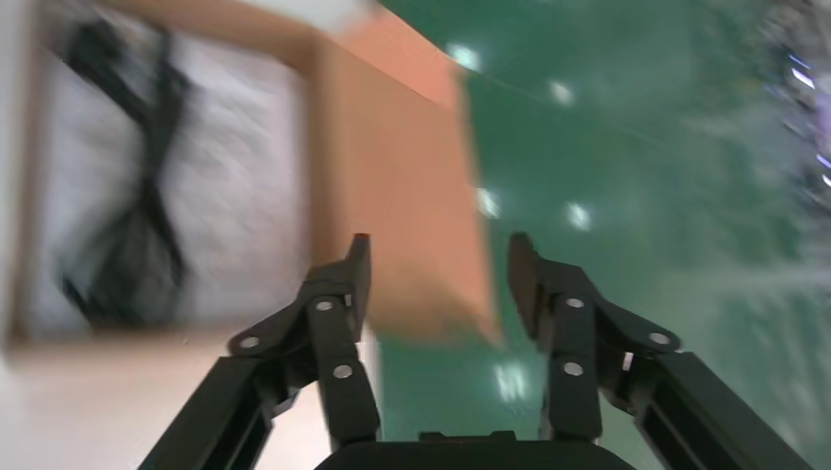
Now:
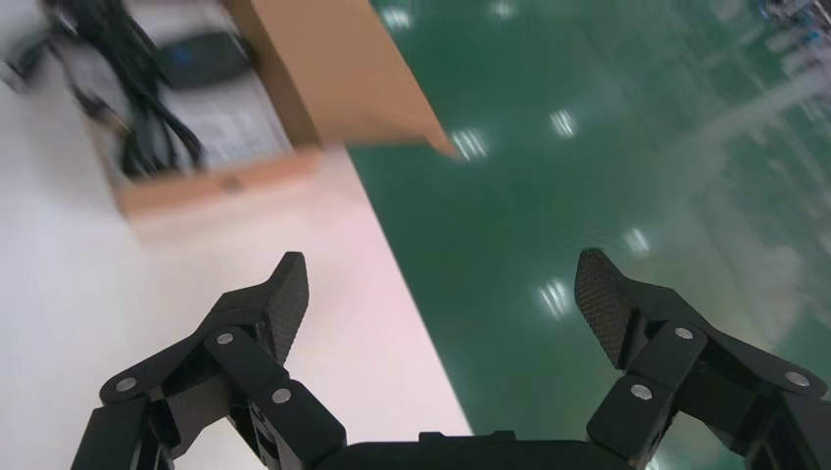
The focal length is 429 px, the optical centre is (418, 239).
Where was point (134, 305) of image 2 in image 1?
out of view
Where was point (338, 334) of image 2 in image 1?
out of view
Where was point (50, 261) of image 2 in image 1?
out of view
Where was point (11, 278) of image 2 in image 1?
out of view
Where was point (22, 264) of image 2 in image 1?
out of view
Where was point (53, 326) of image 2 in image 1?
out of view
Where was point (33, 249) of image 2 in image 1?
out of view
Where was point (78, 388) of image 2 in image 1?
out of view
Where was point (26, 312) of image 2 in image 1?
out of view
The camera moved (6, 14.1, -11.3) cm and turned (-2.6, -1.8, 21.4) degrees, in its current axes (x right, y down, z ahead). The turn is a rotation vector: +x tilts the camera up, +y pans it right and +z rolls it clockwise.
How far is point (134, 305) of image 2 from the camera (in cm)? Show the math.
In image 1: out of view, so can't triangulate
Depth: about 32.9 cm
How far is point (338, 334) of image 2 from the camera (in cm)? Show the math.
In image 1: out of view, so can't triangulate
Depth: about 40.4 cm
